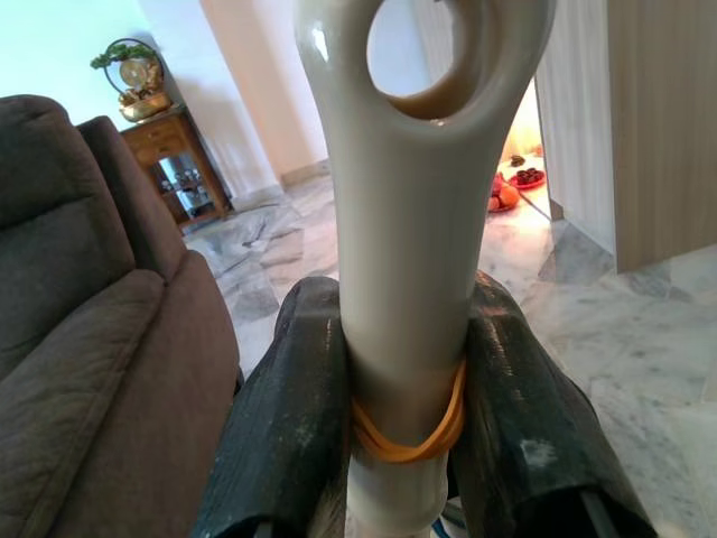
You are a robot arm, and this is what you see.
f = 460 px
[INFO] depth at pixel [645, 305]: 118 centimetres
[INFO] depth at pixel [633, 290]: 124 centimetres
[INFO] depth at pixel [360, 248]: 6 centimetres
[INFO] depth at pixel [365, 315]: 7 centimetres
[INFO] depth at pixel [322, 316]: 7 centimetres
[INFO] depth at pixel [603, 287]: 129 centimetres
